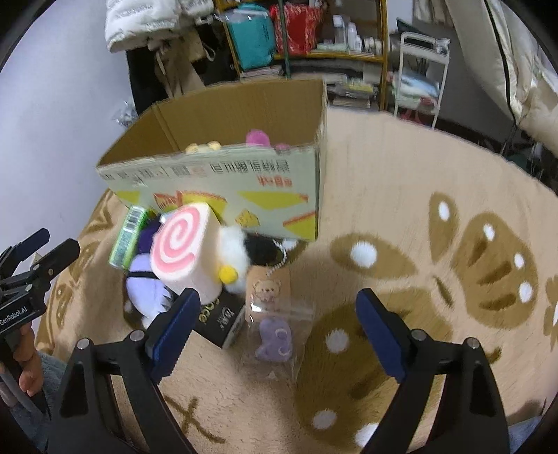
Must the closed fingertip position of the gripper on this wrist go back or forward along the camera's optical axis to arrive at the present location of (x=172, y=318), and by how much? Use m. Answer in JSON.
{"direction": "back", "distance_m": 0.052}

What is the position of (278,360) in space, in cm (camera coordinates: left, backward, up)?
(-0.1, -15.8, -10.8)

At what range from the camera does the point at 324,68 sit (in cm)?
76.8

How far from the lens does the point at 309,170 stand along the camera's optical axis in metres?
0.14

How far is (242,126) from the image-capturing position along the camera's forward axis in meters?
0.26

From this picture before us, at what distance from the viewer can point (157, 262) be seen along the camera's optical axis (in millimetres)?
150

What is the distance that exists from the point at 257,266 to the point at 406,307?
14.5cm

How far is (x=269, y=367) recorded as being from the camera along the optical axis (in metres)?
0.16

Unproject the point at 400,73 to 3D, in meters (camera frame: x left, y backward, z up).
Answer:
(-0.445, -0.527, 0.573)

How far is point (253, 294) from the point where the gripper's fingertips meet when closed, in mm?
58

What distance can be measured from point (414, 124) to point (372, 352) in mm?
396

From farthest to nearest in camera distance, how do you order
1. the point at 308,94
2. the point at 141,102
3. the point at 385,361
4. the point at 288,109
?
the point at 141,102 > the point at 288,109 > the point at 308,94 > the point at 385,361

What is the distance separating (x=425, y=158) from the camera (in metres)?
0.26

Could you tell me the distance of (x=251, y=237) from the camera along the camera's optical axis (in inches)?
7.87

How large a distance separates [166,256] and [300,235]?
123 mm

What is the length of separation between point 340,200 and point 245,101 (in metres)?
0.17

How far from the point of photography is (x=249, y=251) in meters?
0.19

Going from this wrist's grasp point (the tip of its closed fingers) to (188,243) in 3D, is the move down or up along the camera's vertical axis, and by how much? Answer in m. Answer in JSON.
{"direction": "up", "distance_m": 0.028}

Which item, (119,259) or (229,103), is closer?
(119,259)

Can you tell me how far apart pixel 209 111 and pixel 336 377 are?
335mm

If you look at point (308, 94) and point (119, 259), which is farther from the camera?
point (308, 94)

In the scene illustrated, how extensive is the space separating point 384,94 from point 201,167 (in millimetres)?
990

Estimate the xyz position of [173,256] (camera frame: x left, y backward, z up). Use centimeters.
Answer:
(8.0, -15.0, -1.9)

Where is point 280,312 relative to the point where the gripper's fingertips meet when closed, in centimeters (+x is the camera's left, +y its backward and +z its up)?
(-0.2, -5.1, -3.4)

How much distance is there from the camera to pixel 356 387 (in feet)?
0.45

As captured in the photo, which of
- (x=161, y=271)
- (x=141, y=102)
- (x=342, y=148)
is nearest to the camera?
(x=161, y=271)
